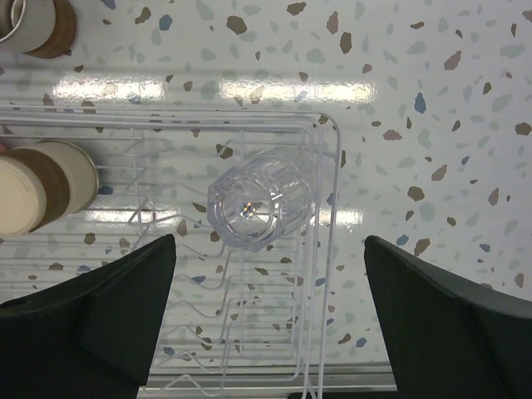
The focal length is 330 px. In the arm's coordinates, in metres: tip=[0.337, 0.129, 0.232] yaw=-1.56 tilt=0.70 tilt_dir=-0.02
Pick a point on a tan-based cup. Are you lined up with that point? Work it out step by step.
Tan-based cup: at (48, 178)
Going straight down, the gripper lands at: (267, 206)
Offset right in the picture ≈ -0.179 m
Offset up in the picture ≈ 0.017 m
Picture right, in the arm's axes = (cos(yaw), sin(yaw)) = (cos(-1.56), sin(-1.56)) = (0.011, -1.000)
Picture up, in the arm's axes = (-sin(yaw), cos(yaw)) = (1.000, 0.011)
Move = offset right × picture right + offset up × picture up = -0.179 × (0.011, -1.000) + 0.017 × (1.000, 0.011) = (0.015, 0.179) m
New position = tip + move = (0.337, 0.129) + (0.015, 0.179) = (0.352, 0.308) m
Distance to move = √(0.015² + 0.179²) = 0.180 m
Lined up (within 0.02 m)? 0.180 ≥ 0.02, so no
